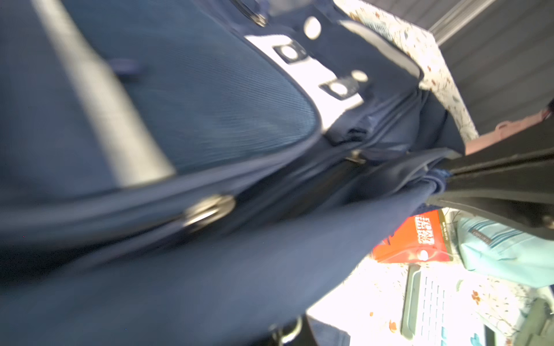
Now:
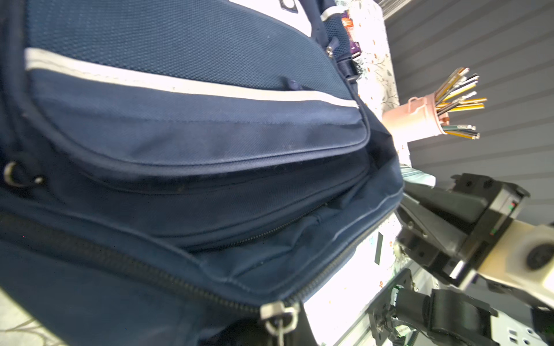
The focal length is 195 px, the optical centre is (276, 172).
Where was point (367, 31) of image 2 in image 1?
[419, 59]
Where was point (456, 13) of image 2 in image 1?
[546, 18]
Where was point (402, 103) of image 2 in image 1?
[480, 132]
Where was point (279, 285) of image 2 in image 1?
moved
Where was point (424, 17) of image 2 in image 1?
[495, 32]
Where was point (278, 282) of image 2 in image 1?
moved
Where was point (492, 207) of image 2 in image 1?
out of view
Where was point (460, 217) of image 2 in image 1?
out of view
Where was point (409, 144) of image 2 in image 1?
hidden
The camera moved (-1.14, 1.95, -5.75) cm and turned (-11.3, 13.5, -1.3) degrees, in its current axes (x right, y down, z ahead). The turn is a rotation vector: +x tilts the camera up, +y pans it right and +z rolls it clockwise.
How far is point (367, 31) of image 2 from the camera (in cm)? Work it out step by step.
Same point in image 1: (419, 59)
Lens distortion: small, but non-square pixels can throw off triangulation
Estimated depth ≈ 53.3 cm
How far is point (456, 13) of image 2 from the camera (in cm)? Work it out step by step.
Same point in image 1: (546, 18)
Lens distortion: small, but non-square pixels can throw off triangulation
Estimated depth ≈ 52.8 cm
